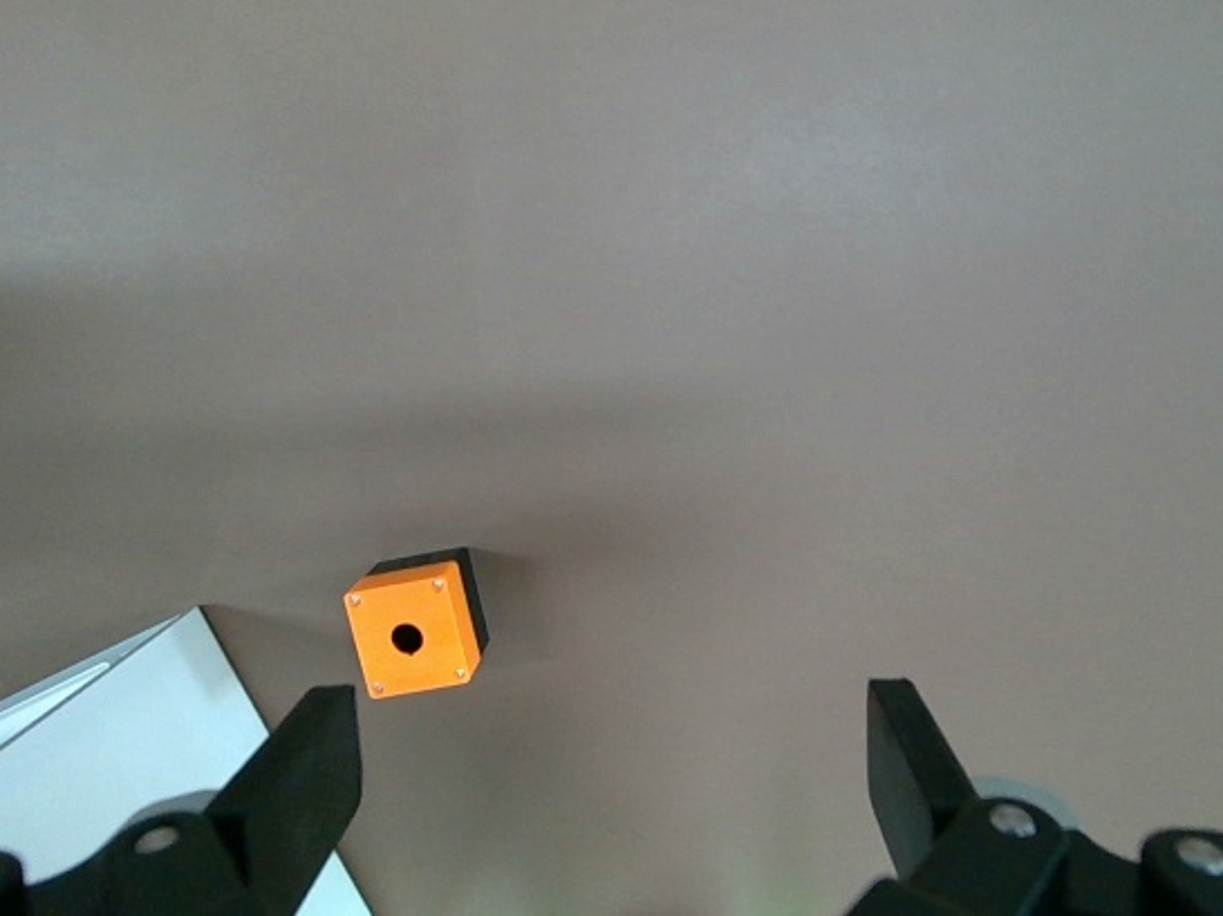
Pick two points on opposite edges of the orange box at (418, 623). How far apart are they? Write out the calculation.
Real size ≈ 8.7 cm
Edge pixels: (354, 638), (481, 610)
Size in pixels = √((481 − 354)² + (638 − 610)²) = 130 px
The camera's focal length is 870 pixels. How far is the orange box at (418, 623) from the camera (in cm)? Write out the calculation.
Depth = focal length × real size / size in pixels = 870 × 8.7 / 130 = 58.2 cm
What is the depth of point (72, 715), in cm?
50.1
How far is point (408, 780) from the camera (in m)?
0.67
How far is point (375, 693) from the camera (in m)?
0.59
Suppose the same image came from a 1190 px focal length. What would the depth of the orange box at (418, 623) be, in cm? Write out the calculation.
Depth = focal length × real size / size in pixels = 1190 × 8.7 / 130 = 79.6 cm
